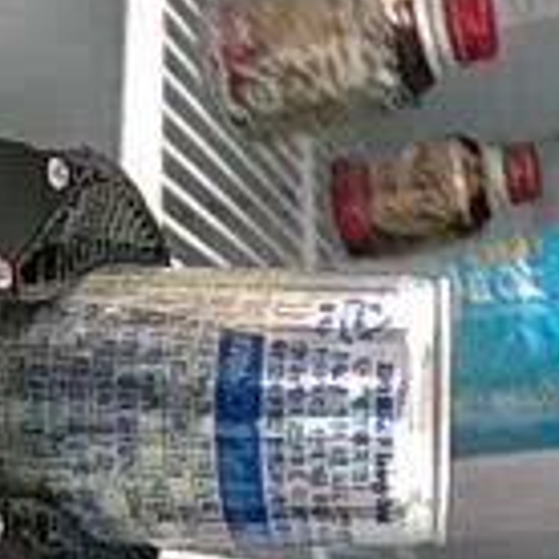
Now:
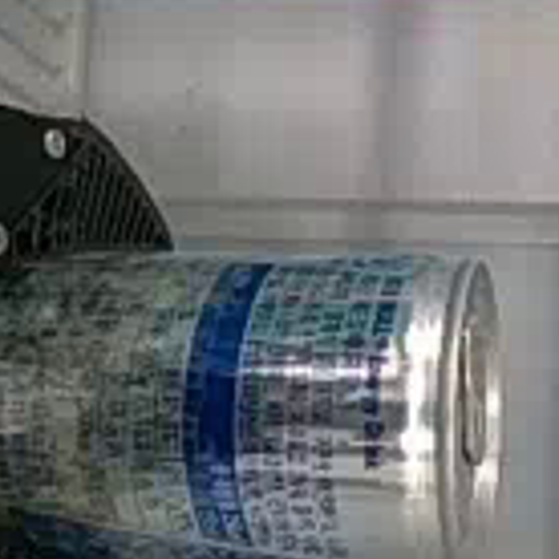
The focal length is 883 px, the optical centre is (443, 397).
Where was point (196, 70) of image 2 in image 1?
hidden
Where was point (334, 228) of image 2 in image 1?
[556, 524]
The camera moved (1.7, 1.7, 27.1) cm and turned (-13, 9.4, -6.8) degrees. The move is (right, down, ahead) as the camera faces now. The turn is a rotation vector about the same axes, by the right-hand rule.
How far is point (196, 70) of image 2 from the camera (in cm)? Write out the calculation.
In image 1: hidden, so can't triangulate
Depth ≈ 34.2 cm
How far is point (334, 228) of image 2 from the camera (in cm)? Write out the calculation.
In image 1: (556, 524)
Lens distortion: small
Without the rotation = (556, 524) rotated by (13, -9.4, 6.8) degrees = (406, 326)
Shift in y = 326 − 228 = 98 px
Pixels from centre = 326 − 397 = -71 px
Depth = (focal length × move down − pixels from centre × move ahead) ÷ shift = (883 × 1.7 − (-71) × 27.1) ÷ 98 = (1501.1 − (-1924.1)) ÷ 98 = 3425.2 ÷ 98 = 35.0 cm
